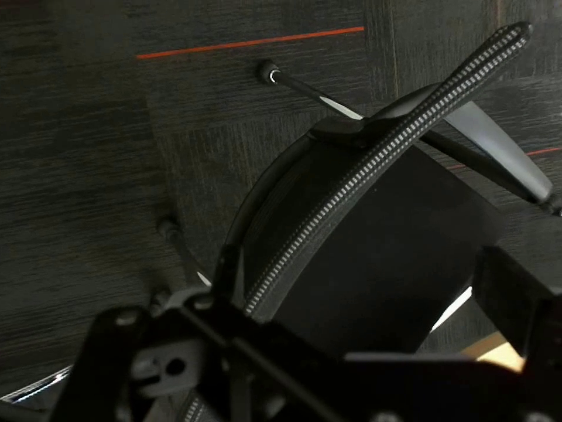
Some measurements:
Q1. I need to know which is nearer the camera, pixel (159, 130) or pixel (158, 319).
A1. Pixel (158, 319).

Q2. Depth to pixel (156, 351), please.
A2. 10.9 centimetres.

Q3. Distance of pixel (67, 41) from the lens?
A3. 106.9 centimetres.

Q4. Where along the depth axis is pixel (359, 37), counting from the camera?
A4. 119.1 centimetres.

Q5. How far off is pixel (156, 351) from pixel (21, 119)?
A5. 119.8 centimetres.

